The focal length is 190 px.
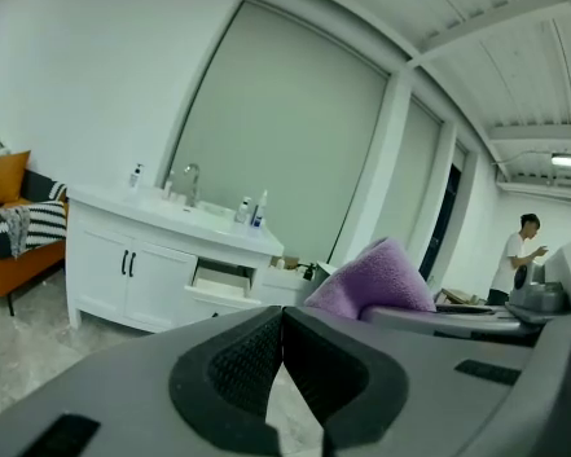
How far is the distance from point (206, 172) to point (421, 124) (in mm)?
2389

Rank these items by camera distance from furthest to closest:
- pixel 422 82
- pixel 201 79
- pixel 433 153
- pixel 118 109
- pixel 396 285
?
pixel 433 153, pixel 422 82, pixel 201 79, pixel 118 109, pixel 396 285

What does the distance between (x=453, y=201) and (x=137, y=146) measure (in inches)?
149.98

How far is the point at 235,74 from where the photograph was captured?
1183mm

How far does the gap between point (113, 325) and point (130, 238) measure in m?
0.64

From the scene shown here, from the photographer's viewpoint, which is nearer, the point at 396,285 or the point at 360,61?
the point at 396,285

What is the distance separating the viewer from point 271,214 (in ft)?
5.16

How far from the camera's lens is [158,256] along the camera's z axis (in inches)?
30.23

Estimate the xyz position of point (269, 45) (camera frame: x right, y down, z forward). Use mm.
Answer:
(-115, -1459, 1187)

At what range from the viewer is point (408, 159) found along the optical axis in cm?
189.6

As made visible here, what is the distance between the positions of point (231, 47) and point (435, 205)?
2.60m

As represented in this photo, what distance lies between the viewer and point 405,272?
0.12 m

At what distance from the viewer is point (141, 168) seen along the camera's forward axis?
963mm

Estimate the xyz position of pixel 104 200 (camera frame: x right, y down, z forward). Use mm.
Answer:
(-728, -101, 607)

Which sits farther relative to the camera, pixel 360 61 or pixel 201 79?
pixel 360 61

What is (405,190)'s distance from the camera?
1.98 metres

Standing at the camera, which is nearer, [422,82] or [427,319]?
[427,319]

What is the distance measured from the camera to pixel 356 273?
0.13 meters

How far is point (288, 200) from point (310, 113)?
75.0 centimetres

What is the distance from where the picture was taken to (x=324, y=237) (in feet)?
5.92

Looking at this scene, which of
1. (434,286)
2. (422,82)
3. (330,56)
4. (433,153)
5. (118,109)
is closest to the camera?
(118,109)

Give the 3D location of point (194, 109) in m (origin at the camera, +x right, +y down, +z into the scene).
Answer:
(-0.650, -0.848, 1.172)

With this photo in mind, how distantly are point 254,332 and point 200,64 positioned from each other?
5.112 feet
